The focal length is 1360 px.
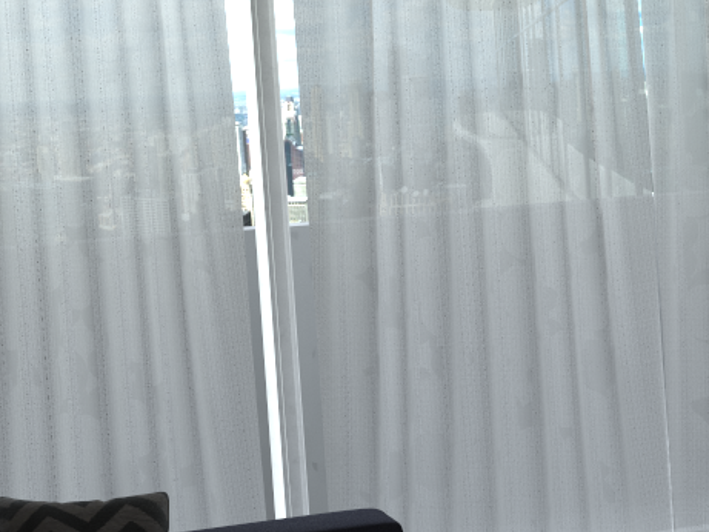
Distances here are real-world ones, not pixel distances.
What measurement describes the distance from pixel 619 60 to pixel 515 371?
1004 millimetres

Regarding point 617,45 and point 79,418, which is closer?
point 79,418

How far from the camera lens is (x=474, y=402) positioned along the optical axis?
4.11 m

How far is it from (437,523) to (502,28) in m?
1.48

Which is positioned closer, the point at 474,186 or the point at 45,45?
the point at 45,45

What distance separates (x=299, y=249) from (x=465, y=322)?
1.78ft

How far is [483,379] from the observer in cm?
410

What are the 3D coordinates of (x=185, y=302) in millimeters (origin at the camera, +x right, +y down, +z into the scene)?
(-476, 102, 3805)

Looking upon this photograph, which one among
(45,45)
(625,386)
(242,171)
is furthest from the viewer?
(625,386)

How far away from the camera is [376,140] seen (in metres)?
4.01

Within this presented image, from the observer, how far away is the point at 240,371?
391 cm

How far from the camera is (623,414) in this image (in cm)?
428

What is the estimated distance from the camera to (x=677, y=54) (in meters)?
4.33

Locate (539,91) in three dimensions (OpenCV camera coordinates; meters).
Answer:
(0.55, -0.53, 4.15)

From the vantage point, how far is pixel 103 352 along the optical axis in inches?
147

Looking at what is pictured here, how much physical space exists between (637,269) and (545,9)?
85 cm

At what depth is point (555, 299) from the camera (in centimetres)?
419

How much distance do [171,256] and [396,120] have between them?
0.77m

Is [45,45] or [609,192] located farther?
[609,192]

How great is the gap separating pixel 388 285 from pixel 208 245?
553 mm

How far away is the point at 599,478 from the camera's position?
4277 mm

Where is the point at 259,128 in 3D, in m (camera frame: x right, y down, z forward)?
(-0.28, -0.41, 3.98)

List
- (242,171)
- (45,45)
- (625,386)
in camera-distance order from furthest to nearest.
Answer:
(625,386), (242,171), (45,45)
